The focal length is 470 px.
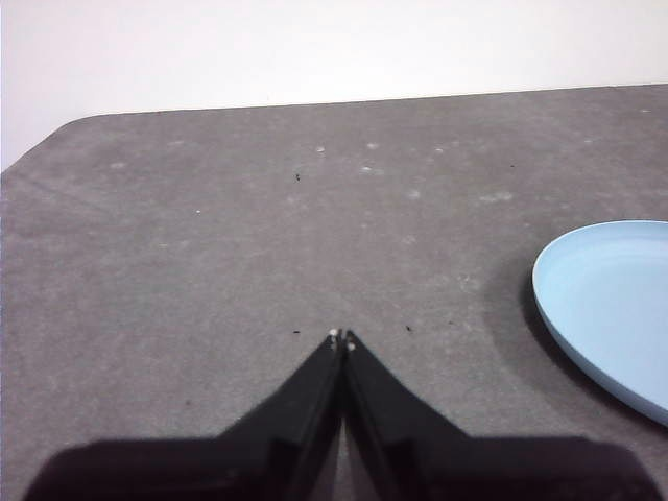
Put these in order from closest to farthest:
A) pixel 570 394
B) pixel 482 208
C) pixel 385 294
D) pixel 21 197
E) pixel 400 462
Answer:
pixel 400 462
pixel 570 394
pixel 385 294
pixel 482 208
pixel 21 197

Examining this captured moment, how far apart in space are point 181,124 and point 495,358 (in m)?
0.567

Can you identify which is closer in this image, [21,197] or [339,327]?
[339,327]

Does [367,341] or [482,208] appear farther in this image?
[482,208]

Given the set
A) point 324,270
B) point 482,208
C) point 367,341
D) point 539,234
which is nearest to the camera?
point 367,341

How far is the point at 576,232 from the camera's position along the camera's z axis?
14.06 inches

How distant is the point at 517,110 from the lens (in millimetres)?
685

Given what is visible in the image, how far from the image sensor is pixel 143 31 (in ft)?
2.195

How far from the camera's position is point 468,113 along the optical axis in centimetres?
68.3

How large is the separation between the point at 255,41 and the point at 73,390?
1.860ft

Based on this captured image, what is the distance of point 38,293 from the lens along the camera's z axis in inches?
13.86

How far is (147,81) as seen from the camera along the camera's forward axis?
2.314 feet

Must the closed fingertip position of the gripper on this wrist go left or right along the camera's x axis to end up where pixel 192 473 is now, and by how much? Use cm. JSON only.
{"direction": "left", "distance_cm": 1.7}

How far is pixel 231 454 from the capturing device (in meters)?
0.055

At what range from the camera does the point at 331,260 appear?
37.9 cm

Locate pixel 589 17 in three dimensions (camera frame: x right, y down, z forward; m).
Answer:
(0.372, -0.353, 0.715)

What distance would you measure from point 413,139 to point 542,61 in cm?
30.6

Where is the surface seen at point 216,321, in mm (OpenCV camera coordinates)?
(-85, 48, 320)

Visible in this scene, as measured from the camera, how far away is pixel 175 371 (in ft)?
0.932

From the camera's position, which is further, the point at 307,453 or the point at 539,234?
the point at 539,234

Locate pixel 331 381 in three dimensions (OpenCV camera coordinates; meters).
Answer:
(-0.002, 0.028, 0.101)

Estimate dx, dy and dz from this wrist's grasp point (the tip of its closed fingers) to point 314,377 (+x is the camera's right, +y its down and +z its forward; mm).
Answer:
(-7, -3, -22)

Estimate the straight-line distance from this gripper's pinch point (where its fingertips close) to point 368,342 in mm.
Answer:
180

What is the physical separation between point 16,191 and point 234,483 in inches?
22.46

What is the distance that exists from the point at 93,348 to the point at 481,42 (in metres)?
0.674

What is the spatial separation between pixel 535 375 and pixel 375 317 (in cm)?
10.4

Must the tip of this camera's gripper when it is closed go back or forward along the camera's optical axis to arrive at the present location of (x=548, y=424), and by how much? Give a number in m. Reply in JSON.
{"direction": "forward", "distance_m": 0.124}
